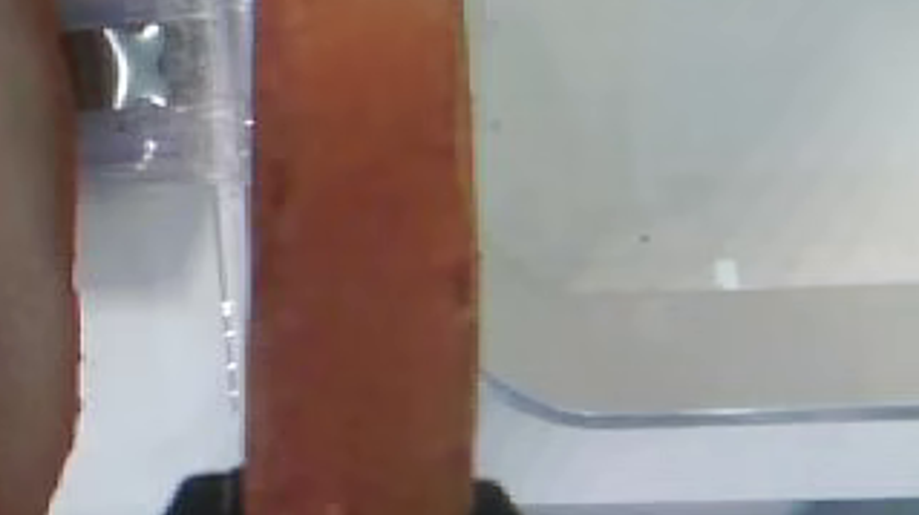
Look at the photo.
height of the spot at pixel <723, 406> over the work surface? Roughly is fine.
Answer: approximately 0.02 metres
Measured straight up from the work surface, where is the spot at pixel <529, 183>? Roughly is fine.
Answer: approximately 0.00 metres
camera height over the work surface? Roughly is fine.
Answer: approximately 0.20 metres
